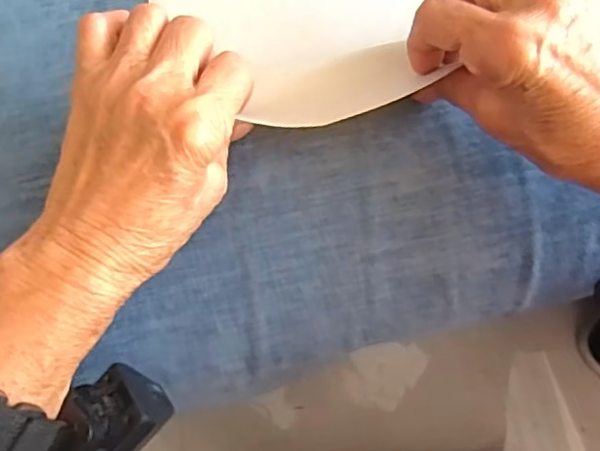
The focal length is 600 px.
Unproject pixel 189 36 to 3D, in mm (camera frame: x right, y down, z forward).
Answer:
(-49, -85, 260)

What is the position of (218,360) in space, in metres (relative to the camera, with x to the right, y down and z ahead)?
(-0.043, 0.069, 0.324)

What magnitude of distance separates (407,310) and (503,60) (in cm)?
14.3

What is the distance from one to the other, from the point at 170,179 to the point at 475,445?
593mm

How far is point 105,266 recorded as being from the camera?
0.795 feet

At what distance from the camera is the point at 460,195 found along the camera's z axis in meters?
0.310

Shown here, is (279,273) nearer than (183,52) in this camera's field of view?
No

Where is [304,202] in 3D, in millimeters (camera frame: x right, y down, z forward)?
(2, -13, 310)

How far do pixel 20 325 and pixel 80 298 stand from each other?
2.3 cm

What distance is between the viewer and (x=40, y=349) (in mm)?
232

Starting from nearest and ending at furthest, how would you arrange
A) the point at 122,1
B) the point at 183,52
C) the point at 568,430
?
the point at 183,52 < the point at 122,1 < the point at 568,430

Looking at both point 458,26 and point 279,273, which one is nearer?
point 458,26

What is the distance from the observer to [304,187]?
1.016 ft

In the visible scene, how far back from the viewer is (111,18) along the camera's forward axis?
26.7cm

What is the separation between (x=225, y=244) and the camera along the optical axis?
307 mm

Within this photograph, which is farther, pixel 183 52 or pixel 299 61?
pixel 299 61

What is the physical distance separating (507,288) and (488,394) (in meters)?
0.429

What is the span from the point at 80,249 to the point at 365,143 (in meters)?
0.152

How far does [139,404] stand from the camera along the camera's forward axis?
0.868 feet

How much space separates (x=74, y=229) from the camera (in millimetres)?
243

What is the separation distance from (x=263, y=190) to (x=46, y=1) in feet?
0.578

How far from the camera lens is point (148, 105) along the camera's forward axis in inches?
9.26

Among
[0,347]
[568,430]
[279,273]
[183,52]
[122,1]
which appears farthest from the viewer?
[568,430]
